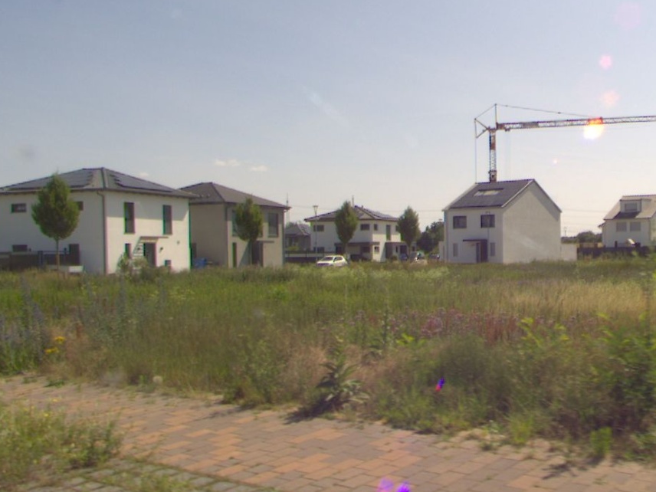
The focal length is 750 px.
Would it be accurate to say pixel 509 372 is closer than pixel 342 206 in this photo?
Yes

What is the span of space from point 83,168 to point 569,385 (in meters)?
63.6

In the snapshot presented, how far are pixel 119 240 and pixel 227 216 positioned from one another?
14104 mm

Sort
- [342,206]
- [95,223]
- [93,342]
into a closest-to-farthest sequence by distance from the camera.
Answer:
1. [93,342]
2. [95,223]
3. [342,206]

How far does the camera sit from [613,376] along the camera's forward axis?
20.7ft

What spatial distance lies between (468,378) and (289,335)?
2.97m

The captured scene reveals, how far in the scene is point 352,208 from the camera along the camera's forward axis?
73115 millimetres

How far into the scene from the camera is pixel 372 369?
769cm

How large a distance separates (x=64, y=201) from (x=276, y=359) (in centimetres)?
3857

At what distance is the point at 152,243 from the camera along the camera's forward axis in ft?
207

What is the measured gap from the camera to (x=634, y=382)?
5.39 metres

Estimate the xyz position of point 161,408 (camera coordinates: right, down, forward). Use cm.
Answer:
(-153, 148, 763)

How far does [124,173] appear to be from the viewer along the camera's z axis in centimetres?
6527

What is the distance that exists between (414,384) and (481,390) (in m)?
0.95

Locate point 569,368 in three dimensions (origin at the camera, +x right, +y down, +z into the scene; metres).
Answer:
(1.97, 0.97, 5.94)

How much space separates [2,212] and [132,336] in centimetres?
5846

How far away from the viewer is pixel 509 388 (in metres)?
6.29

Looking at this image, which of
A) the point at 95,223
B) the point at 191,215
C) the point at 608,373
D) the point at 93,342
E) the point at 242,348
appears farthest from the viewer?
the point at 191,215

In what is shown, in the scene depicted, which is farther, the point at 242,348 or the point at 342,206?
the point at 342,206

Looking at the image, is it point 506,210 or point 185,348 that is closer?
point 185,348

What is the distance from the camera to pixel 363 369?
773 cm

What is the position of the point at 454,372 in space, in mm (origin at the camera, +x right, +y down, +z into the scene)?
(1135, 1095, 6691)

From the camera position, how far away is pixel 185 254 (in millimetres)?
66187
